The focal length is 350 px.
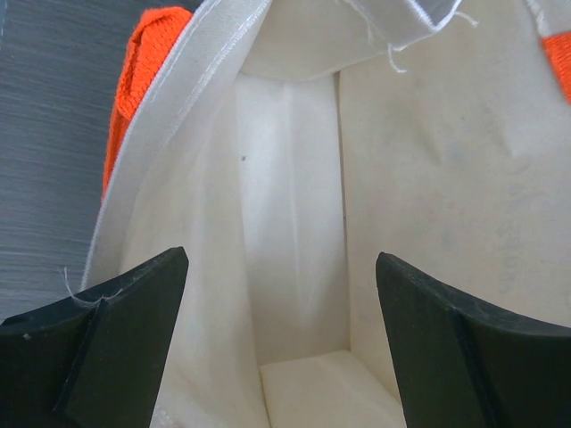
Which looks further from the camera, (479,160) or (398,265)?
(479,160)

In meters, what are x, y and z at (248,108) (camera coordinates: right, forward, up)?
(-0.038, 0.351, 0.108)

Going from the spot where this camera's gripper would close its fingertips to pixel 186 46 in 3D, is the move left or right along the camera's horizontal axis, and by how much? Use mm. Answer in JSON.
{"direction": "left", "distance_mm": 26}

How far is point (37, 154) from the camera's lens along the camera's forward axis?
307 mm

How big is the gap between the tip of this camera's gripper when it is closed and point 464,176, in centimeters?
17.7

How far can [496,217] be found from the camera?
239 millimetres

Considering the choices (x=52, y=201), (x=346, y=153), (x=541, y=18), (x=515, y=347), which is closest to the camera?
(x=515, y=347)

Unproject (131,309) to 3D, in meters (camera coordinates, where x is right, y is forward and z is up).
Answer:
(-0.043, 0.097, -0.026)

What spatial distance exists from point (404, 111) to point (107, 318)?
0.907 ft

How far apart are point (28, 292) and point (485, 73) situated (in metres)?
0.398

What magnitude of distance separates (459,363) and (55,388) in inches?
3.33

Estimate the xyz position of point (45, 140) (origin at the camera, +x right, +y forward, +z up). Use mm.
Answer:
(-214, 308, 67)

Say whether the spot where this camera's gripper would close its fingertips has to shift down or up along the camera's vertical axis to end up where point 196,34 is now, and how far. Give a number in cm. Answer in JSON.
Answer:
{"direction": "up", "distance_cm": 6.9}

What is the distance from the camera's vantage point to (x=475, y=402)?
0.240 feet

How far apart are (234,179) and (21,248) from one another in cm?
20.0

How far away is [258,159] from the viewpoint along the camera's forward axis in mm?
358

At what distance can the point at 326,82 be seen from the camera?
14.58 inches

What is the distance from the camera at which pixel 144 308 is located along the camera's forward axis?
0.105 meters

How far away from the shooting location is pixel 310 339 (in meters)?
0.387

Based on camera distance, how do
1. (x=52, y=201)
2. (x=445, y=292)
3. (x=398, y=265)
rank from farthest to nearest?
(x=52, y=201), (x=398, y=265), (x=445, y=292)

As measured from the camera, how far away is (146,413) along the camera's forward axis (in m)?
0.109

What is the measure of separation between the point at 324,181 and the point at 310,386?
21.2 cm

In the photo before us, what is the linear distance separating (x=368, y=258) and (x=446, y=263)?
99mm

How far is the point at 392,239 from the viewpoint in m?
0.337

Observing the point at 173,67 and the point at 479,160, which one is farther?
the point at 479,160

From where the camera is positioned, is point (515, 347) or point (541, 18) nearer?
point (515, 347)

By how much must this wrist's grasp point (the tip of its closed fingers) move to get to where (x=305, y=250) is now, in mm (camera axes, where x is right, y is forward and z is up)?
(23, 229, -20)
